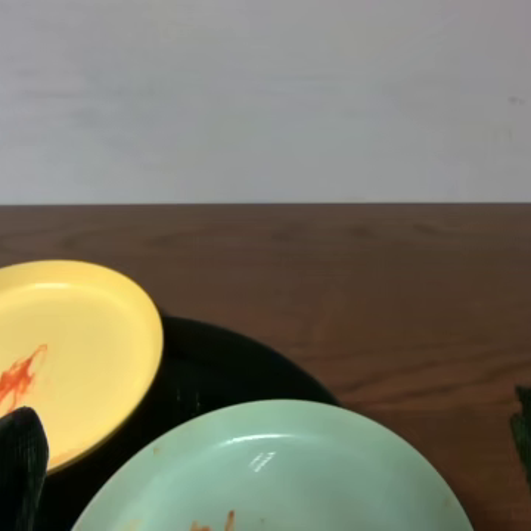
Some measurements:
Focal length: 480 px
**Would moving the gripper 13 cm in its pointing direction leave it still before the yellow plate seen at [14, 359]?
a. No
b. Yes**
b

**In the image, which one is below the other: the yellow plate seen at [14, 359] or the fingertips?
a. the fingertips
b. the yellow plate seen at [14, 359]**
a

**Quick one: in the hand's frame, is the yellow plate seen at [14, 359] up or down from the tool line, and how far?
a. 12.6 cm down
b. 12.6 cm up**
a

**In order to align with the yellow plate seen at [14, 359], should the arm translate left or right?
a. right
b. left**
b

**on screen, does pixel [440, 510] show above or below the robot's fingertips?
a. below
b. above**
a

